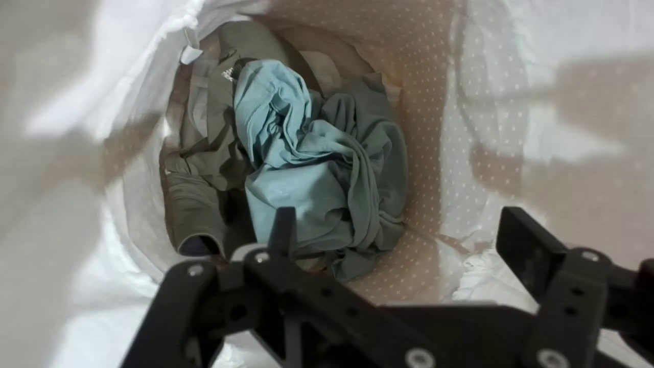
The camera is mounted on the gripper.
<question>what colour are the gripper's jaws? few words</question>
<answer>black</answer>
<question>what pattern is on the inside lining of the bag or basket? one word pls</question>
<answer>Dotted</answer>
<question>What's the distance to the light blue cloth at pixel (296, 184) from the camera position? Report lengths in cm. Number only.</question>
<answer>39.0</answer>
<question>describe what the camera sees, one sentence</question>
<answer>A black gripper is over an open fabric-lined container with some crumpled clothes or cloths inside, in blue-green and olive-brown shades.</answer>
